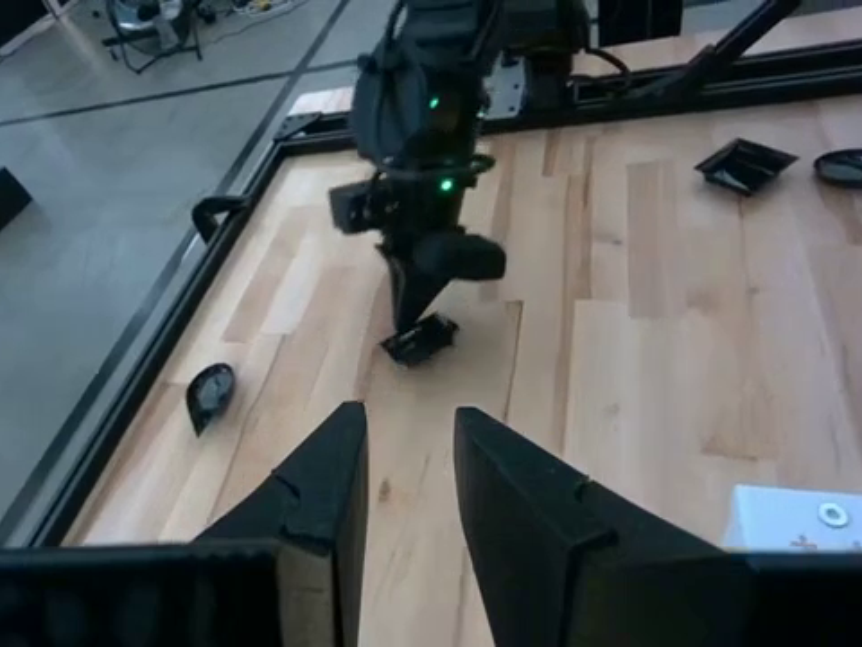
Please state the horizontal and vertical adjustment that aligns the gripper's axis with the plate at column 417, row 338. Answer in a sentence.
Shift 0.04 meters to the right and 0.13 meters down.
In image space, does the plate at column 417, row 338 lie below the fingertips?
No.
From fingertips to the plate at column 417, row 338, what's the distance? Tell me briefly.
Something like 0.40 meters.
